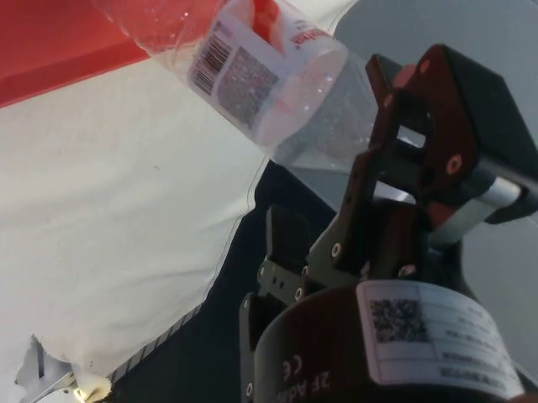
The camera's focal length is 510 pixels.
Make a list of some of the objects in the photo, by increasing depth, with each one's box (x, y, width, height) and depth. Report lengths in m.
red plastic tray: [0, 0, 148, 107]; 0.320 m
white cloth: [0, 60, 266, 336]; 0.548 m

